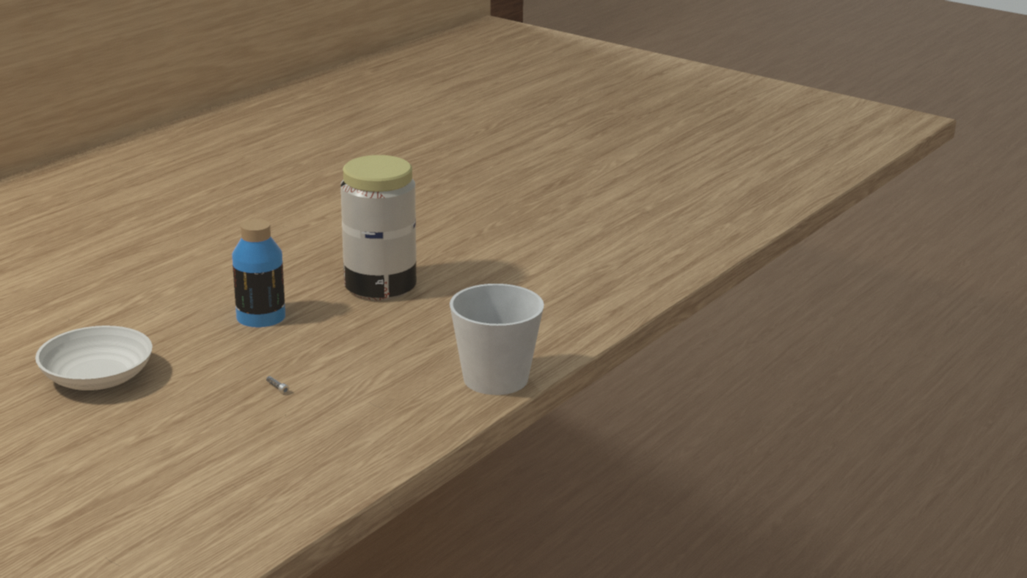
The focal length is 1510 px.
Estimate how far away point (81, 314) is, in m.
1.596
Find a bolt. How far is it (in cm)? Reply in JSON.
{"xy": [278, 385], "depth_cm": 145.4}
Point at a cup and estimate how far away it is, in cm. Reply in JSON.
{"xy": [496, 345], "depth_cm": 142.3}
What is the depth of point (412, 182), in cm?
161.4
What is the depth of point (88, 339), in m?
1.507
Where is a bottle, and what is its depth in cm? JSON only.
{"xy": [258, 276], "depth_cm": 155.1}
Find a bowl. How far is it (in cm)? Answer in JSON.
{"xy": [94, 356], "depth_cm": 150.1}
